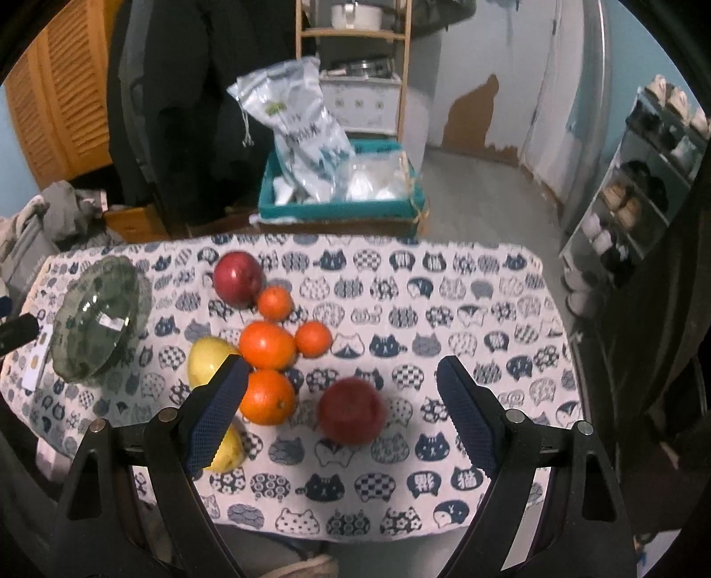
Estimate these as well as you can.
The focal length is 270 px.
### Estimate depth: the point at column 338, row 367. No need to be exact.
Close to 33cm.

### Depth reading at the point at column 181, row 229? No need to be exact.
The depth is 91cm.

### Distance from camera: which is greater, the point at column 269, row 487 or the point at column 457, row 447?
My answer is the point at column 457, row 447.

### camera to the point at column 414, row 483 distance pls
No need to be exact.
23cm.

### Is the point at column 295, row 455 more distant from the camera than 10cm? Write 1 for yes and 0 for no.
1

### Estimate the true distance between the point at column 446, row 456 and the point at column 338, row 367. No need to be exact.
~17cm

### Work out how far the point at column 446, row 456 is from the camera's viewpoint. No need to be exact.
Roughly 25cm.

